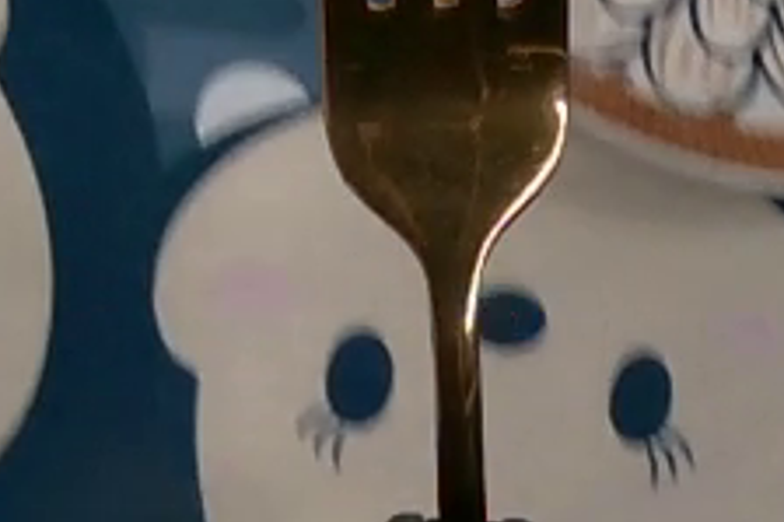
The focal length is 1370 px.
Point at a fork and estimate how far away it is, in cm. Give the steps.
Pixel: (446, 96)
Endpoints: (323, 51), (564, 55)
Apparent size = √((564 - 323)² + (55 - 51)²) = 241 px
Actual size ≈ 2.3 cm
Distance = focal length · actual size / apparent size = 1370 · 2.3 / 241 = 13.1 cm
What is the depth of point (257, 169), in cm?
25.6
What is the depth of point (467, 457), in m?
0.142
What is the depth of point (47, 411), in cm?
25.2
